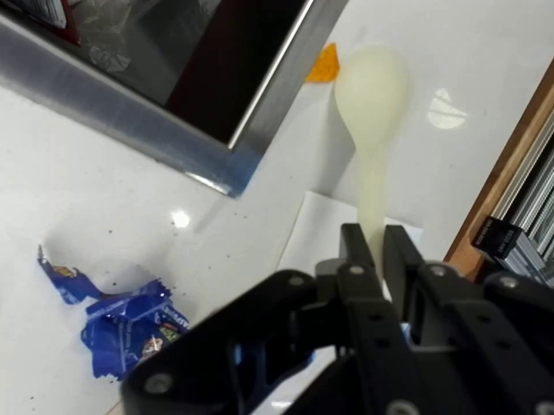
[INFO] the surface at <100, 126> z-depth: 146 millimetres
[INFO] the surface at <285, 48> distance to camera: 180 millimetres
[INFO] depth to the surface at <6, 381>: 158 millimetres
